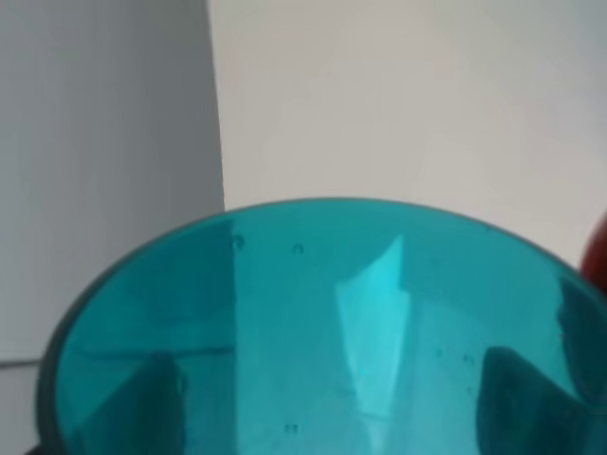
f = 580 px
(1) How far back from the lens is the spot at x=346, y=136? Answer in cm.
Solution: 35.3cm.
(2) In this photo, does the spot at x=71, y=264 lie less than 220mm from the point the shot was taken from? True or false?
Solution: False.
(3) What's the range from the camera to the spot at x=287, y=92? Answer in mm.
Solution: 396mm.
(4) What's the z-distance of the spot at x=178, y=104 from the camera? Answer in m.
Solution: 0.585m.
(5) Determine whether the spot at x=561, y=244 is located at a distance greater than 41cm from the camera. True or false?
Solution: False.
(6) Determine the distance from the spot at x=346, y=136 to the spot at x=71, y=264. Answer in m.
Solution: 0.292m.
